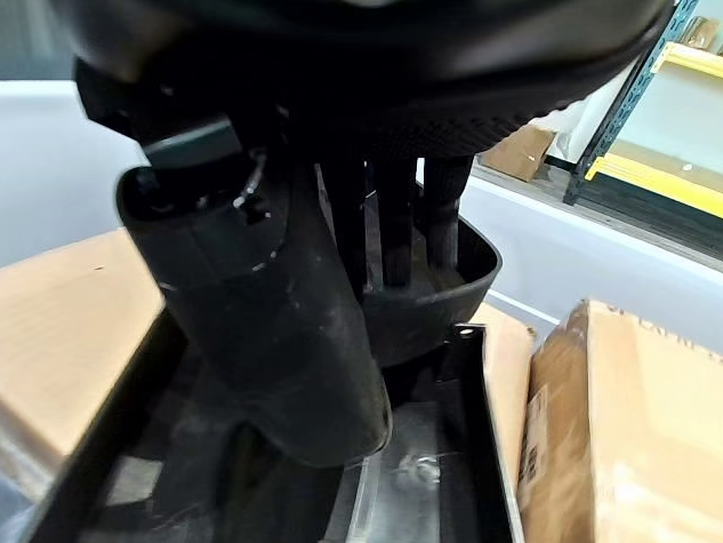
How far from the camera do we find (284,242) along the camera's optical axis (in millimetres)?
54

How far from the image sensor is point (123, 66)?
0.151 ft

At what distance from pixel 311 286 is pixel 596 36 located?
2.11 inches

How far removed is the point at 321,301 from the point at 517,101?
45mm

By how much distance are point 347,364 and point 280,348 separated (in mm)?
15

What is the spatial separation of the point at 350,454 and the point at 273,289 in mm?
54

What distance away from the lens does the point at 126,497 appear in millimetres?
108

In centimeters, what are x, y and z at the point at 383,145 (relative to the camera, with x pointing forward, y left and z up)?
(6.2, -0.4, 2.2)

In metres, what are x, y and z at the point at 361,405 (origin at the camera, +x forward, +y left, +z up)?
(0.078, 0.000, -0.031)

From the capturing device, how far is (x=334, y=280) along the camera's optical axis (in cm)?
6.4

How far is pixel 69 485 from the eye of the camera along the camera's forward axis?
10.1cm

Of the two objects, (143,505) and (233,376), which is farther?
(143,505)

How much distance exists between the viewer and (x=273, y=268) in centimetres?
5.4

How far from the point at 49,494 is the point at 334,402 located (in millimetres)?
96

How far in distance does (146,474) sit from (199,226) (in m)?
0.11

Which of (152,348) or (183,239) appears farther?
(152,348)

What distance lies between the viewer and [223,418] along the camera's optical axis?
0.13m

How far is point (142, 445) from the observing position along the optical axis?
4.65 inches

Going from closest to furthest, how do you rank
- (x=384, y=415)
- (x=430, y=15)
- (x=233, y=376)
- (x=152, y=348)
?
(x=430, y=15)
(x=233, y=376)
(x=384, y=415)
(x=152, y=348)

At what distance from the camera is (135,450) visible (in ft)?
0.38

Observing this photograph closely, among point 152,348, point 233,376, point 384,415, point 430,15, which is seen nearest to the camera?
point 430,15

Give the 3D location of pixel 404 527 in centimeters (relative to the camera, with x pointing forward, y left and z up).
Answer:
(11.3, -1.4, -8.5)

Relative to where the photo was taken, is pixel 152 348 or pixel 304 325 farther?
pixel 152 348
